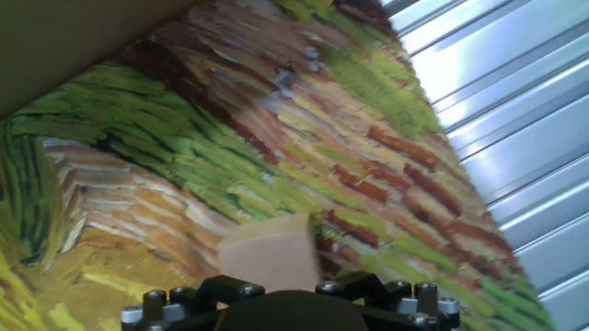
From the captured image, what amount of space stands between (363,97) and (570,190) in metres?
0.165

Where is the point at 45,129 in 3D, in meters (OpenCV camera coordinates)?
(-0.194, -0.025, 0.323)

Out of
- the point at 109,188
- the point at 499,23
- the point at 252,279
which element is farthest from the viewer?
the point at 109,188

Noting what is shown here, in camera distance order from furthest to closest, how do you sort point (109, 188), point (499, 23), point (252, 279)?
point (109, 188), point (499, 23), point (252, 279)

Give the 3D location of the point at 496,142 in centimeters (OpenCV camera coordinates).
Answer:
(14.6, -1.4, 30.6)

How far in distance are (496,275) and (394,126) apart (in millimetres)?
135

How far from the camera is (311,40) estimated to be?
0.308 metres

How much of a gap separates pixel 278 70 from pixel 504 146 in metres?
0.176

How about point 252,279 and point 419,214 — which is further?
point 419,214

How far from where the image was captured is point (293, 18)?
0.307m

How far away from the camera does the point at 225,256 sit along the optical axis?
26.4 centimetres

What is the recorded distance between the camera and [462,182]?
12.16 inches

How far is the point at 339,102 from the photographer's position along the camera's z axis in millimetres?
310

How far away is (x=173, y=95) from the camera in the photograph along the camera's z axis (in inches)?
12.47

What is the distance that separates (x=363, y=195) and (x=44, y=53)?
251 mm

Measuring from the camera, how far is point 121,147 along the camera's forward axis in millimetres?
322

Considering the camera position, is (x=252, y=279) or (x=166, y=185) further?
(x=166, y=185)

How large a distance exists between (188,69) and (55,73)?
99 mm

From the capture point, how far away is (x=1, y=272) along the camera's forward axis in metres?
0.337

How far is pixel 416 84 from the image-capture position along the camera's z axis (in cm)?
30.6

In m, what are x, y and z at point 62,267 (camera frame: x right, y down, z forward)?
(-0.187, 0.084, 0.333)

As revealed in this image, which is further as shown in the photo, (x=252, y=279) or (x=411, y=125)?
(x=411, y=125)

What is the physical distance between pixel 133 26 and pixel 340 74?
0.513 feet
